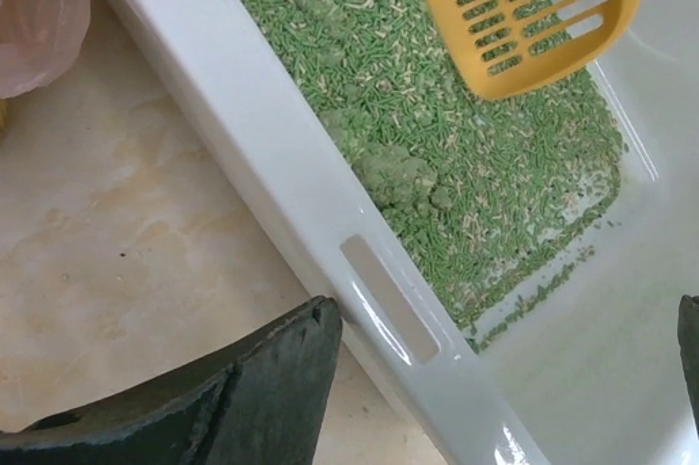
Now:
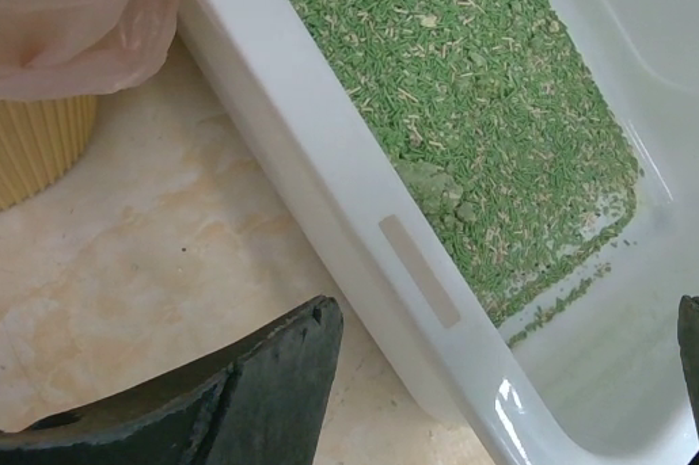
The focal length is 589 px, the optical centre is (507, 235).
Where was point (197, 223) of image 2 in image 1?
[138, 223]
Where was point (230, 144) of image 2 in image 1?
[172, 131]
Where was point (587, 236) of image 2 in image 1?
[569, 218]
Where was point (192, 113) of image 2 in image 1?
[125, 97]
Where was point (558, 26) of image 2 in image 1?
out of view
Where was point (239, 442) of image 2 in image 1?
on the gripper
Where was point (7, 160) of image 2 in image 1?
out of view
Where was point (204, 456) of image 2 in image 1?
on the gripper
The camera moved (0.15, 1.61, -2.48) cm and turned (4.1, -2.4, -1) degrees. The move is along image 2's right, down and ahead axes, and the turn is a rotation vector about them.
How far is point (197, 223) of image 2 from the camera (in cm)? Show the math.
In image 1: (138, 223)
Lens distortion: small
Corrected for the turn = (138, 223) rotated by (-4.1, 2.4, 1) degrees = (171, 259)
Disparity in y = 259 - 223 = 36 px
Pixels from centre = 259 - 235 = 24 px
Depth = (focal length × move down - pixels from centre × move ahead) / disparity = (589 × 1.61 - 24 × (-2.48)) / 36 = (948.29 - (-59.52)) / 36 = 1007.81 / 36 = 28.0 cm
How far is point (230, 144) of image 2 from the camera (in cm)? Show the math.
In image 1: (172, 131)
Lens distortion: small
Corrected for the turn = (172, 131) rotated by (-4.1, 2.4, 1) degrees = (209, 170)
Disparity in y = 170 - 144 = 26 px
Pixels from centre = 170 - 235 = -65 px
Depth = (focal length × move down - pixels from centre × move ahead) / disparity = (589 × 1.61 - (-65) × (-2.48)) / 26 = (948.29 - 161.2) / 26 = 787.09 / 26 = 30.3 cm
